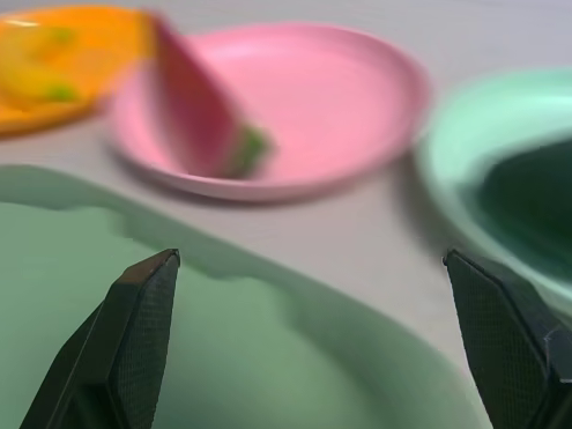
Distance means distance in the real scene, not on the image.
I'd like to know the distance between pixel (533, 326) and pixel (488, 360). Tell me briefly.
1.7 cm

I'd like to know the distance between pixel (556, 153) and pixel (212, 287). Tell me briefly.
16.4 cm

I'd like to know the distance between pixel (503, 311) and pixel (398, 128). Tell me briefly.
19.0 cm

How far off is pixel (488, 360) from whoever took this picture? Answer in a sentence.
I'd say 10.0 cm.

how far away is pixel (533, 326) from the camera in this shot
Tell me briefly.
Roughly 8.7 cm.

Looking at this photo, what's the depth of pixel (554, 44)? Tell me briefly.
36.7 cm, roughly.

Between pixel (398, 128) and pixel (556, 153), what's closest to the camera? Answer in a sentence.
Pixel (556, 153) sits closer.

